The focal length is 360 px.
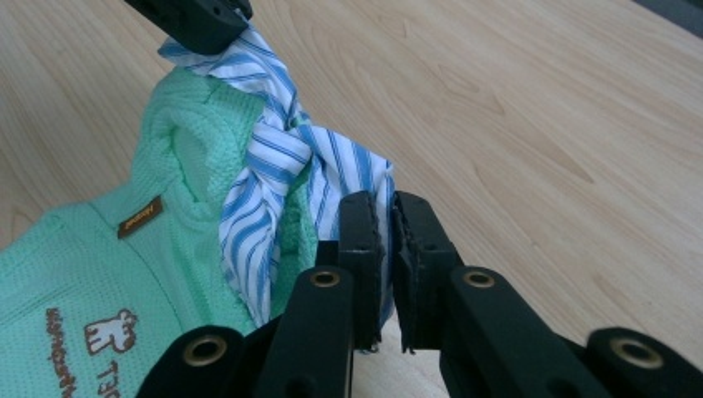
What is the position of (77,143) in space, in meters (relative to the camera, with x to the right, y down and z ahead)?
(-0.178, -0.036, 0.233)

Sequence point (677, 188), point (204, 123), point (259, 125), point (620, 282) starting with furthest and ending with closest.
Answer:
point (677, 188) > point (620, 282) > point (204, 123) > point (259, 125)

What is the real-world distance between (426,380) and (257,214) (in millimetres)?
128

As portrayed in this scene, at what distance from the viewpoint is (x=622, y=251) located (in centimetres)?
20.5

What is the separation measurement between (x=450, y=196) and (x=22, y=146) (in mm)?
274

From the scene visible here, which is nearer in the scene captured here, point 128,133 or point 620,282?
point 620,282

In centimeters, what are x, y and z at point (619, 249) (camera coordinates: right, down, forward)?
(15.5, 2.9, 20.6)

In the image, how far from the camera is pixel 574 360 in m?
0.050

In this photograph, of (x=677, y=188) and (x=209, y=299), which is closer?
(x=209, y=299)

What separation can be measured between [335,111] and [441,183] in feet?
0.285

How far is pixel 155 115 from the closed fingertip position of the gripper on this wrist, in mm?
112

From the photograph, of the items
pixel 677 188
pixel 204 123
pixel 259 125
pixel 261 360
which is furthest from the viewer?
pixel 677 188

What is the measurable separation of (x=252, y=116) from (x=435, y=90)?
0.166m

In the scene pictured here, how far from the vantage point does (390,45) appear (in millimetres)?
279

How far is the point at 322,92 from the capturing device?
0.839 feet

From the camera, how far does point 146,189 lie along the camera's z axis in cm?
20.5

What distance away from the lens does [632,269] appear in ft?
0.659

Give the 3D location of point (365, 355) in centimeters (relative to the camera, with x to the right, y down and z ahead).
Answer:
(0.7, 7.8, 17.8)

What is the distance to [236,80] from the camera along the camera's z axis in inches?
5.33

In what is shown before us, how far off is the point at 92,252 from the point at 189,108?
0.119 meters

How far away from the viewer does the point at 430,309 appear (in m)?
0.074

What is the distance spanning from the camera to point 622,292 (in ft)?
0.638

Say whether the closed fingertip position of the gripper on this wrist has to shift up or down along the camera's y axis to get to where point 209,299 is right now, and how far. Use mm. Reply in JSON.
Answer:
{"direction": "down", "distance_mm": 43}

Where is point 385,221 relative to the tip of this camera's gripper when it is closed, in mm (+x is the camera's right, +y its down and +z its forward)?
(0, -1, -22)

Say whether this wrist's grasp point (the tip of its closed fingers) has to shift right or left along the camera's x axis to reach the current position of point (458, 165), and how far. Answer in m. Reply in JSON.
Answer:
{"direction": "right", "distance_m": 0.060}

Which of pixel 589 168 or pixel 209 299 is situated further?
pixel 589 168

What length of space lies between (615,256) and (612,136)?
0.088 m
